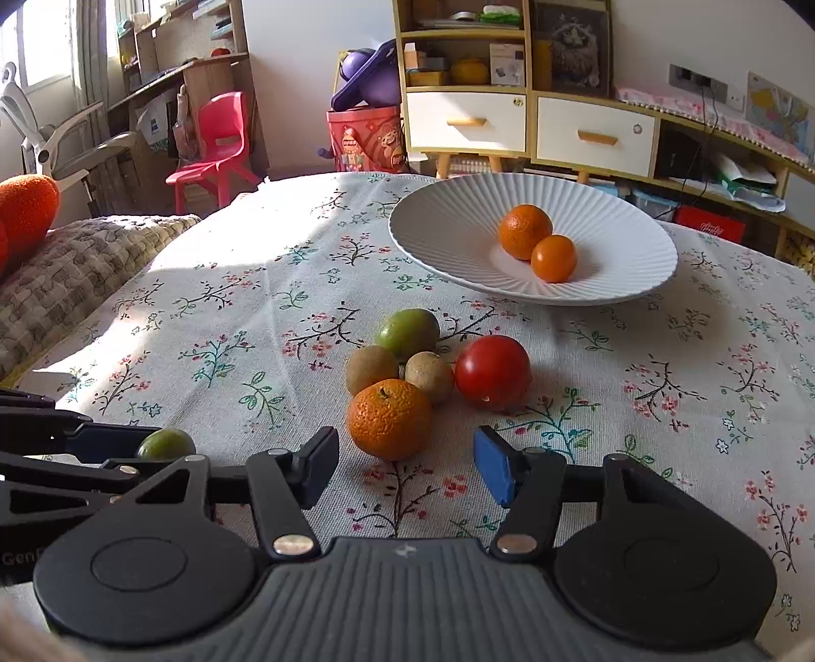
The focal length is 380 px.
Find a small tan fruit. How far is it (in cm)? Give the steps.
Position in the image: (428, 370)
Opposite edges: (410, 358), (450, 392)
Size in the image = √((450 - 410)² + (392 - 358)²) = 52 px
Physical size ≈ 2.5 cm
Distance from the camera = focal length · physical size / size in the image = 380 · 2.5 / 52 = 18.3 cm
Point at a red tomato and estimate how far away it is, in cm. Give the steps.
Position in the image: (493, 373)
Opposite edges: (477, 406), (509, 337)
Size in the image = √((509 - 477)² + (406 - 337)²) = 76 px
Physical size ≈ 3.5 cm
Distance from the camera = focal length · physical size / size in the image = 380 · 3.5 / 76 = 17.5 cm
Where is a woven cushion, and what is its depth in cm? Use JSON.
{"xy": [83, 260], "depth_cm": 28.9}
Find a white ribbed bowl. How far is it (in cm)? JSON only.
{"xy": [445, 226], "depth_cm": 28.3}
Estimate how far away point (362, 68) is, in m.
0.95
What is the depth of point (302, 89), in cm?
127.8
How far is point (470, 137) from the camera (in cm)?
101.1
